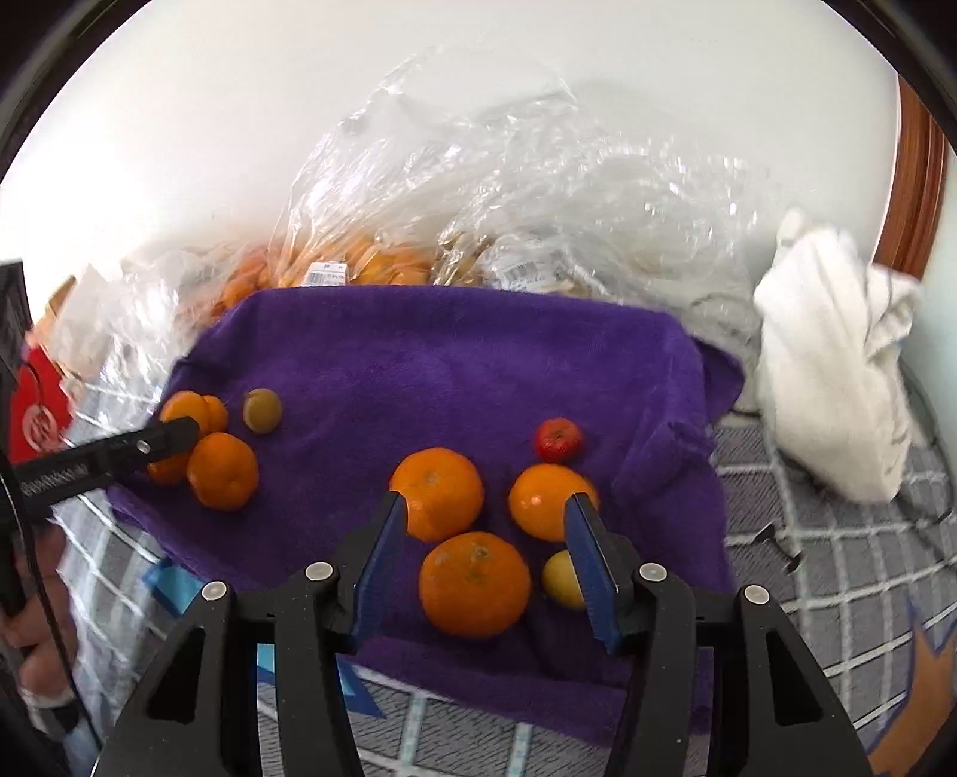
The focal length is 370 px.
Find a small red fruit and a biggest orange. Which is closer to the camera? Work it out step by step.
Small red fruit: pixel (560, 438), depth ≈ 16.6 cm
Biggest orange: pixel (473, 581), depth ≈ 11.5 cm
Depths: 11.5 < 16.6
Answer: biggest orange
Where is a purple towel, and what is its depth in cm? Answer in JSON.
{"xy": [380, 373], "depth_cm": 22.8}
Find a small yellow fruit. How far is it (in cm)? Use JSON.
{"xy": [560, 581], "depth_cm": 12.4}
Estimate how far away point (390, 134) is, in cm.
23.8
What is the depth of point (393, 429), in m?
0.197
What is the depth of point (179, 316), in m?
0.250
